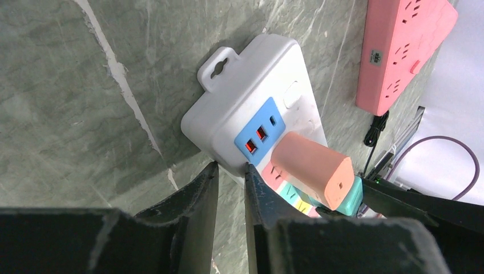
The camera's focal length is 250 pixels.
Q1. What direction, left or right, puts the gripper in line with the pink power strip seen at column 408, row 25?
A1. Right.

